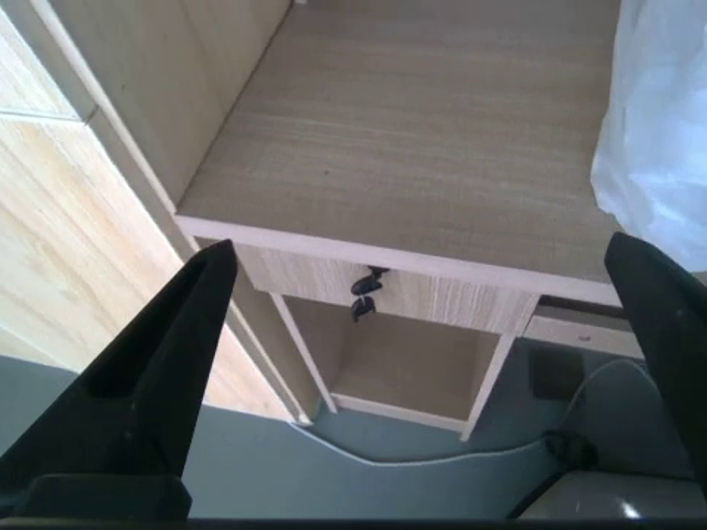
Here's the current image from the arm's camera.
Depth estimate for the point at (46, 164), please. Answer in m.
0.372 metres
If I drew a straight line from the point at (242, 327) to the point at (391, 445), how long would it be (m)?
0.524 metres
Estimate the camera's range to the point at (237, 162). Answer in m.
0.451 metres
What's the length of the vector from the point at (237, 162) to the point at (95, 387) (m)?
0.390 metres
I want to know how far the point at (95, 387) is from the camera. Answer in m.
0.084 metres
